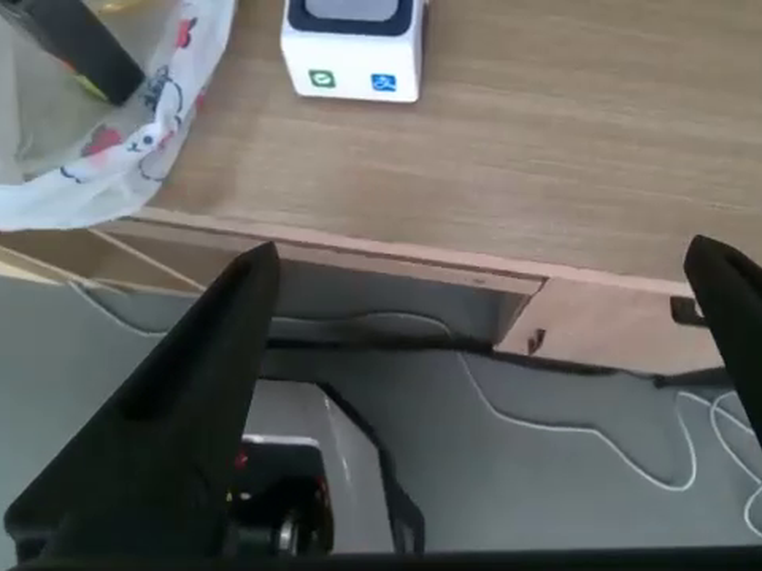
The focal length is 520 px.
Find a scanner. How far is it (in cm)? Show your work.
Position in the image: (356, 46)
Opposite edges: (281, 51), (421, 51)
Span in the image = 421 - 281 = 140 px
Physical span ≈ 9.8 cm
Distance from the camera = focal length × physical span / span in the image = 520 × 9.8 / 140 = 36.4 cm
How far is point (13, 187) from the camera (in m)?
0.32
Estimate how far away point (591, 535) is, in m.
1.00
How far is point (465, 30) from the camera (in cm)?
42.0
